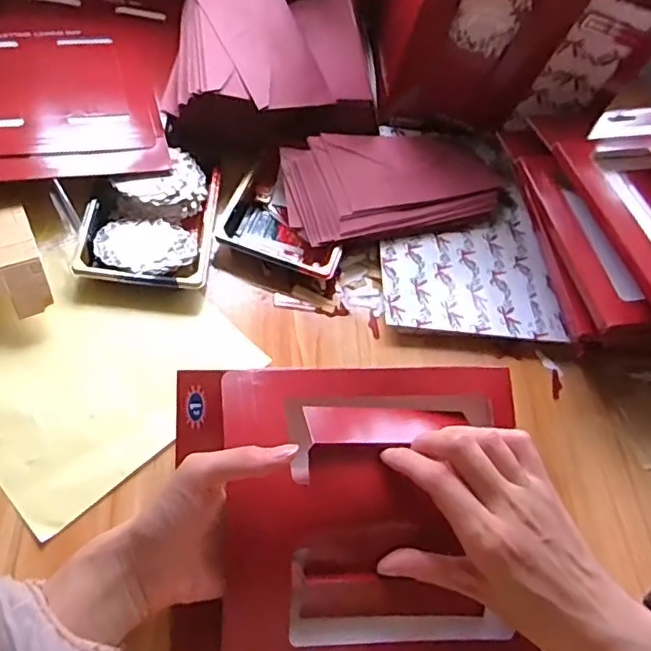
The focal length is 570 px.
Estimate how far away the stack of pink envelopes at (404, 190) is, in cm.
56.3
